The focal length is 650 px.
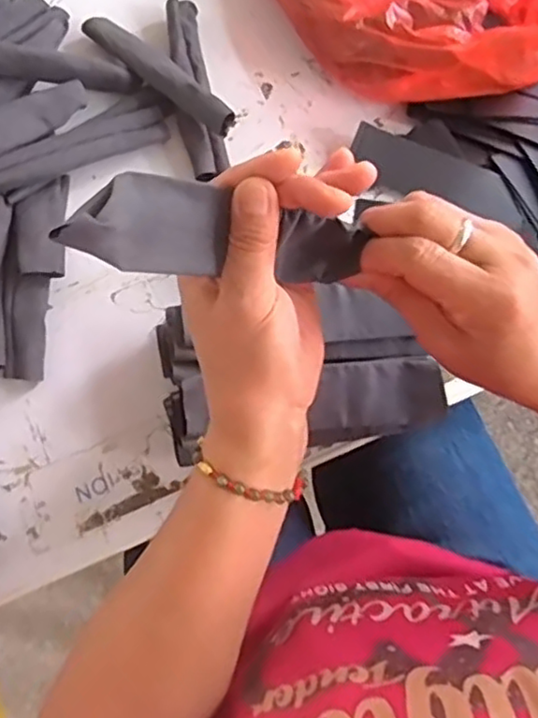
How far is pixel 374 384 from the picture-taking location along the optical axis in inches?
19.39

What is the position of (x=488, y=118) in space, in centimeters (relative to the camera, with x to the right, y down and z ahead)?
(19.4, -21.8, 59.1)

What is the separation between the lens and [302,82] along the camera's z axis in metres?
0.601

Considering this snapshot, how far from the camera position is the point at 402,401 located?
49.6cm

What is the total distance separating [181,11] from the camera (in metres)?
0.580

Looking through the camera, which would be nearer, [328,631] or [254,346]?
[254,346]

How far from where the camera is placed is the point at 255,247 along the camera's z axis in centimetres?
30.0

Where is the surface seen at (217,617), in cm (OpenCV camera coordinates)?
(-2.8, 12.1, 33.6)

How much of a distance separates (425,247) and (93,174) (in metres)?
0.364

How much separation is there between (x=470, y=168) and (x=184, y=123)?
0.256 metres

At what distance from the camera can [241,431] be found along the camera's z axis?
1.052 ft

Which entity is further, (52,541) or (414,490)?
(414,490)

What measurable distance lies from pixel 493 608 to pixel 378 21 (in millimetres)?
436

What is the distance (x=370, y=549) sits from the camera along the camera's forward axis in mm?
483

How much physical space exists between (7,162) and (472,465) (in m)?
0.470

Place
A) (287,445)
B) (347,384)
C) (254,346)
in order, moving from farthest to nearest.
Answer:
(347,384)
(287,445)
(254,346)

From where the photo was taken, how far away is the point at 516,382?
349 millimetres

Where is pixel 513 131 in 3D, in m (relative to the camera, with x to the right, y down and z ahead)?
(0.214, -0.205, 0.591)

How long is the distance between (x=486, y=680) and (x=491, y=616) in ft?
0.241

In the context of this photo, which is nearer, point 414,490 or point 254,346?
point 254,346

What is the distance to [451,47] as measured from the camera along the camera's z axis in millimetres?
542

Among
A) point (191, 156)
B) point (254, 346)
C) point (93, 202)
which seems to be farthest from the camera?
point (191, 156)

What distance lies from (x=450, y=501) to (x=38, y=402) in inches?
13.66
